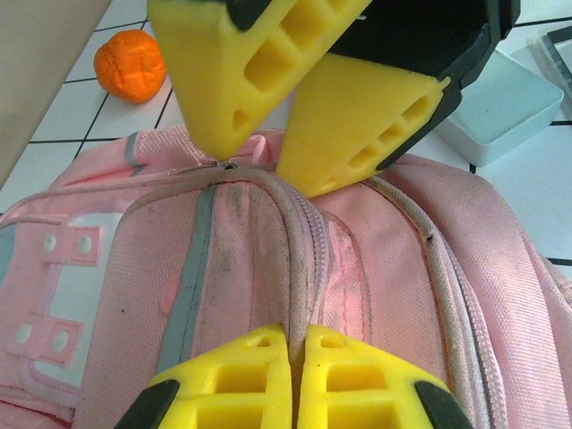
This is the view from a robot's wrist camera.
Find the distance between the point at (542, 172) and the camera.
22.8 cm
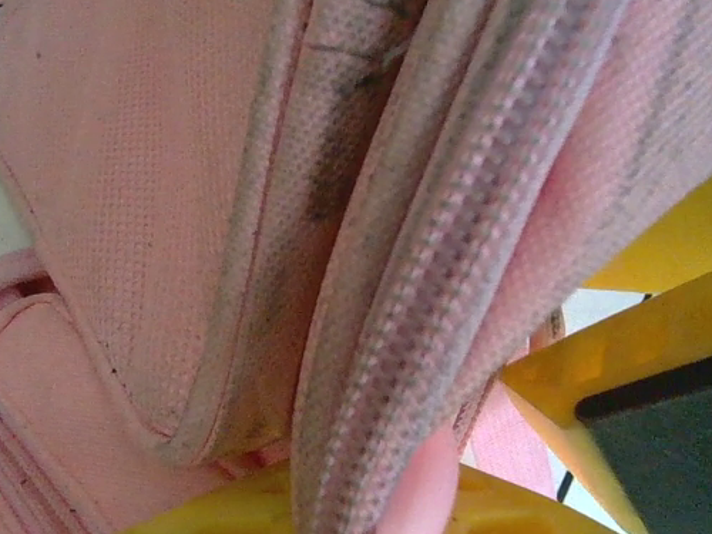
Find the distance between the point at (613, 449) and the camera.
8.8 cm
